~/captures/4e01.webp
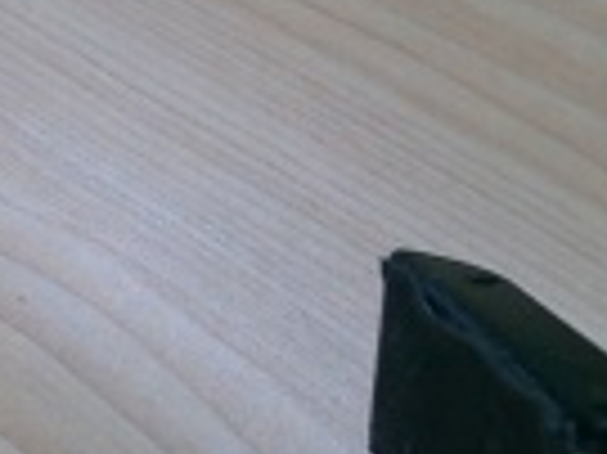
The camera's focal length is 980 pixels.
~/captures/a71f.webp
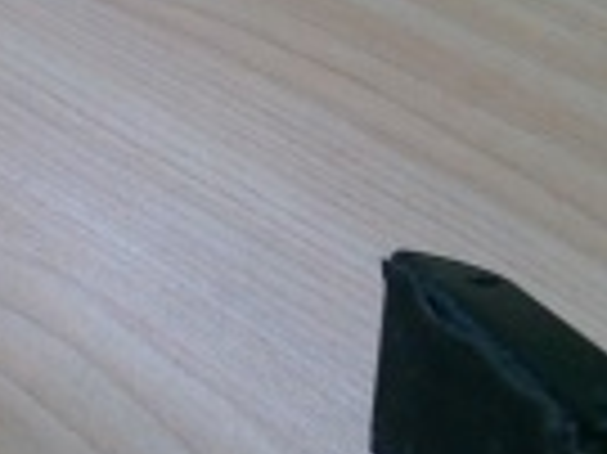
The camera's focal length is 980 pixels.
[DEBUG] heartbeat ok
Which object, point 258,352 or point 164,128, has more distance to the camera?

I think point 164,128.

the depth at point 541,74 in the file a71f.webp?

The depth is 25.7 centimetres.

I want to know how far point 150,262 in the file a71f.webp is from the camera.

Maybe 21.9 centimetres.

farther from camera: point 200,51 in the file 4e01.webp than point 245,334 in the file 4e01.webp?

Yes

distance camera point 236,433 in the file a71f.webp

The camera is 19.7 centimetres from point 236,433 in the file a71f.webp.

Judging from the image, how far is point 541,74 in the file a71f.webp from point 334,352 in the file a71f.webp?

That's roughly 9.3 centimetres.

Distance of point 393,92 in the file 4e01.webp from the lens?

Somewhere near 24.0 centimetres.

